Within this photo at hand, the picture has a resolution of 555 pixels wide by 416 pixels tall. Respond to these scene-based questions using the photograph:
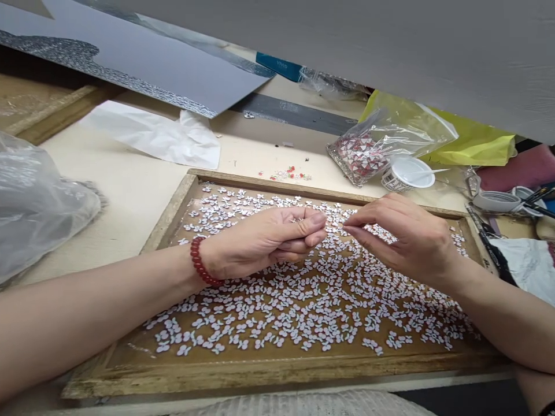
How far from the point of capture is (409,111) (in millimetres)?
234

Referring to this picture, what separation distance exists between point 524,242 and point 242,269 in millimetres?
476

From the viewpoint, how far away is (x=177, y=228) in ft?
0.800

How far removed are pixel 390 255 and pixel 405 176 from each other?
25.4 cm

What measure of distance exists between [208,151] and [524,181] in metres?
0.621

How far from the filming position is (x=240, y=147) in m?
0.314

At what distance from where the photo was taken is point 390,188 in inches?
12.15

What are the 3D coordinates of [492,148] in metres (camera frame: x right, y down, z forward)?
(0.308, -0.114, 0.210)

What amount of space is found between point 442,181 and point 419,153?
0.652 ft

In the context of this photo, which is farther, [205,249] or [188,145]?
[188,145]

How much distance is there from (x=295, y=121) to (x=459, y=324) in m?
0.517

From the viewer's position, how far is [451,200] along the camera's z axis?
1.064 ft

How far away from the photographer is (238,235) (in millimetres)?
163

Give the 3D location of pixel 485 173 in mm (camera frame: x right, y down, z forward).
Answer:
(484, -108, 343)

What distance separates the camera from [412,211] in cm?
13.9

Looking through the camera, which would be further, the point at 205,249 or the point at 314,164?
the point at 314,164

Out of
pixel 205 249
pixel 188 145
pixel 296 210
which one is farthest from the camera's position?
pixel 188 145

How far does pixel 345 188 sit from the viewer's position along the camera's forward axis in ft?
0.988

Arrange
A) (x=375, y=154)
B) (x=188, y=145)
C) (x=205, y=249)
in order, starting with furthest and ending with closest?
(x=188, y=145) → (x=375, y=154) → (x=205, y=249)

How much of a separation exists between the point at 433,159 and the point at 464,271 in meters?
0.326

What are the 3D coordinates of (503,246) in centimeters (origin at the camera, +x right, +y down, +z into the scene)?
(39.4, 9.0, 25.3)

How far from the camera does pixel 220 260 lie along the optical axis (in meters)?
0.161
